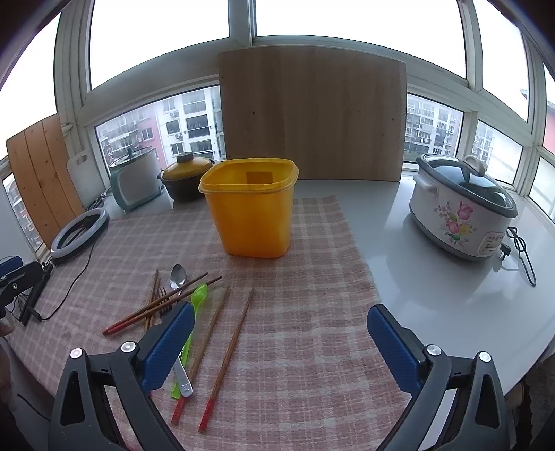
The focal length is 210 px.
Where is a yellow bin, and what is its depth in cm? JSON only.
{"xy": [250, 208], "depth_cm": 29.3}
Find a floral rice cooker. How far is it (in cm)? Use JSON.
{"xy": [461, 211], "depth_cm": 27.5}
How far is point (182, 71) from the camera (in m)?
0.44
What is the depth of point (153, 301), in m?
0.28
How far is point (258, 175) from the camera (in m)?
0.37
